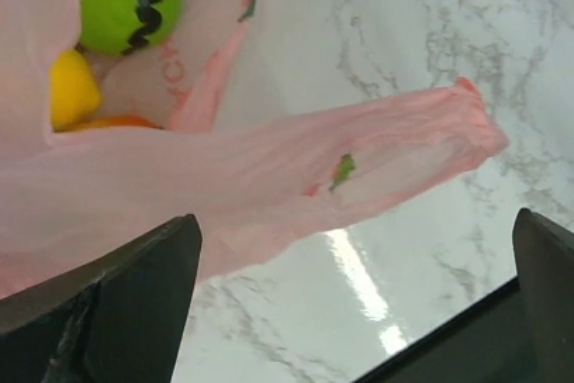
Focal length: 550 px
For a person standing where the camera is and facing the same way, which hand, left or right, is nearer to the green apple? Left
Sweeping left in the camera image, does the gripper travel away from or toward the green apple? Toward
